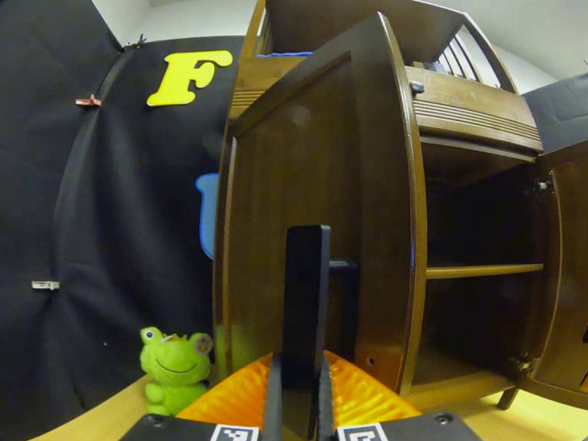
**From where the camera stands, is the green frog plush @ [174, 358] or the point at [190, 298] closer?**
the green frog plush @ [174, 358]

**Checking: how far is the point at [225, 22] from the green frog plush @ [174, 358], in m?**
1.510 m

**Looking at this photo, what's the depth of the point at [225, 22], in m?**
0.989 m

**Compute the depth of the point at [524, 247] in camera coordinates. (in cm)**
40.4 cm

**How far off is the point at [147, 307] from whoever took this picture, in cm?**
72.5 cm

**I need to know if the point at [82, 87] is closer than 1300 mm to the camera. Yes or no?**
yes

